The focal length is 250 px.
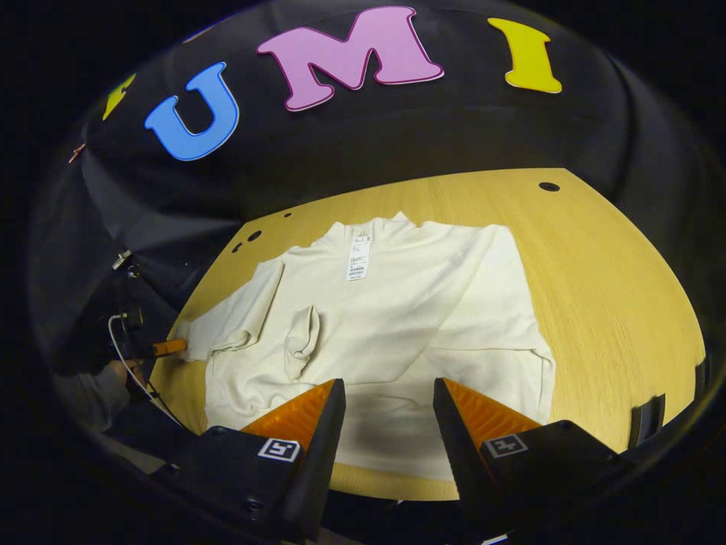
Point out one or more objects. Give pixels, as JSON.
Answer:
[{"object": "pale wooden table", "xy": [606, 264]}]

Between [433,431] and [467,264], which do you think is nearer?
[433,431]

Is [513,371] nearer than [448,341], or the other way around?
[513,371]

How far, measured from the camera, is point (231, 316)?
1.434ft

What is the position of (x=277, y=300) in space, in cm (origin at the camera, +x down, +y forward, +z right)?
(5.8, 43.4, -16.1)

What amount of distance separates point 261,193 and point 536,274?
0.743 meters

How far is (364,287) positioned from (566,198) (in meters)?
0.525

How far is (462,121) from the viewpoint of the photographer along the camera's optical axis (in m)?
0.457

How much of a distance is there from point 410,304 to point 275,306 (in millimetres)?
250

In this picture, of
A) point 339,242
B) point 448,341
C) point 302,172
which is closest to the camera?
point 448,341

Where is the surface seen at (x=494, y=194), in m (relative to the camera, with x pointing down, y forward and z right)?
(-0.214, 0.487, 0.307)

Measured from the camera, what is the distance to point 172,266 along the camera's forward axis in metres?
0.725

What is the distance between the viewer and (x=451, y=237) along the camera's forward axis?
40.2cm

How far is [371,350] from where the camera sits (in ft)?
0.917

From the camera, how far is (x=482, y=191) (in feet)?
1.671

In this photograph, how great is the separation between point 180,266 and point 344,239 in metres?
0.725

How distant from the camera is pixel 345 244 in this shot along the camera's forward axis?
48.1 centimetres

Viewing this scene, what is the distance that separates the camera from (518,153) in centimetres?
50.2
